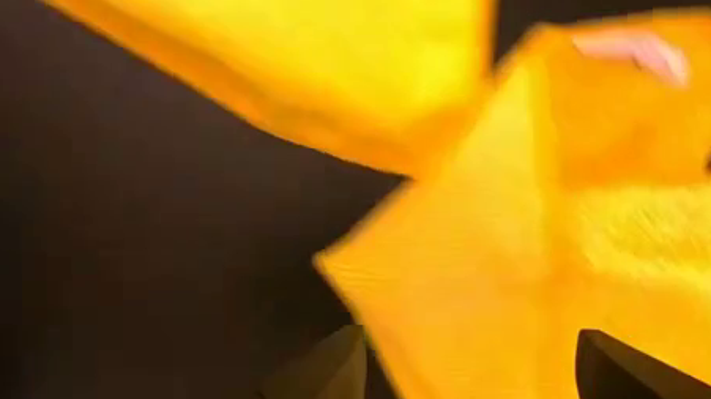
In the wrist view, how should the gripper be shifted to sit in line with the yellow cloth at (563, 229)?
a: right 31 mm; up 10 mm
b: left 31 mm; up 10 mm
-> a
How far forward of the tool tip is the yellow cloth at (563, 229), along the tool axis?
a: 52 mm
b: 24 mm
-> a
